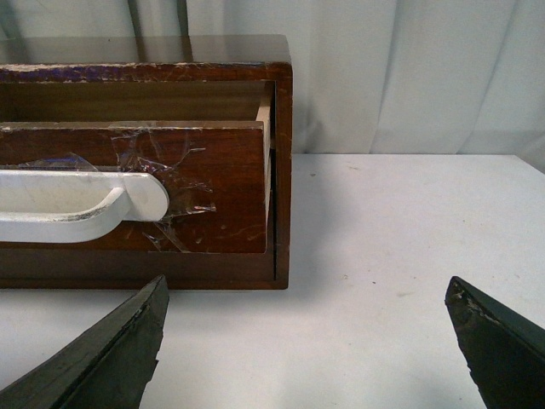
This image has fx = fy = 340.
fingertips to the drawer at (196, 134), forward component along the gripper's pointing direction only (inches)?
3.4 inches
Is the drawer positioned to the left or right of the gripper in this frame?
left
